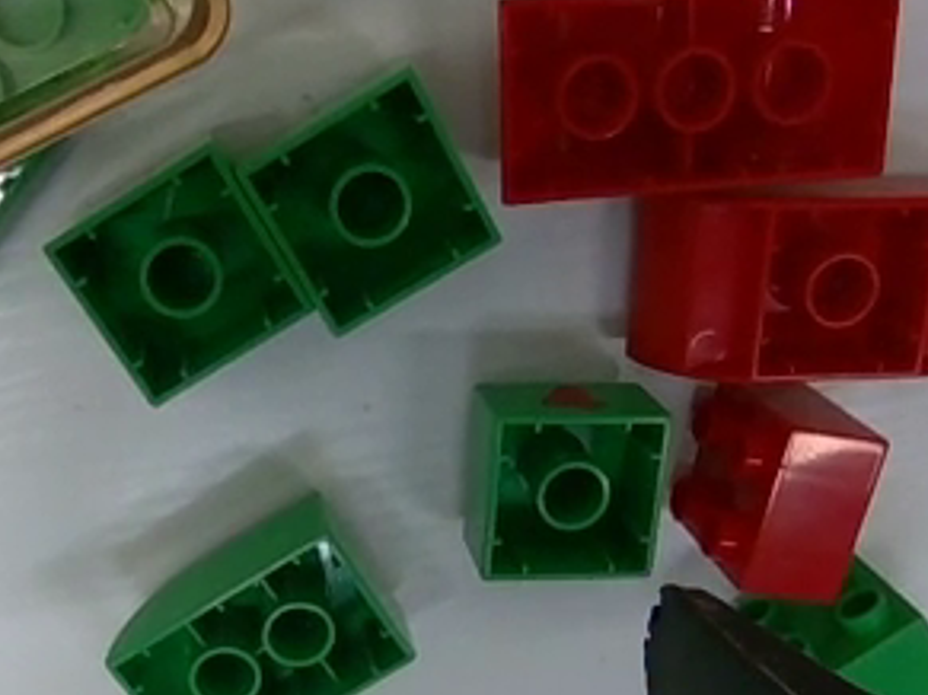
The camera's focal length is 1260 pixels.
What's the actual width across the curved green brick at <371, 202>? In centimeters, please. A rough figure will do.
The curved green brick at <371, 202> measures 3 cm across.
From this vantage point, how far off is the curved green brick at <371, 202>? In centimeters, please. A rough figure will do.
The range from the camera to the curved green brick at <371, 202> is 20 cm.
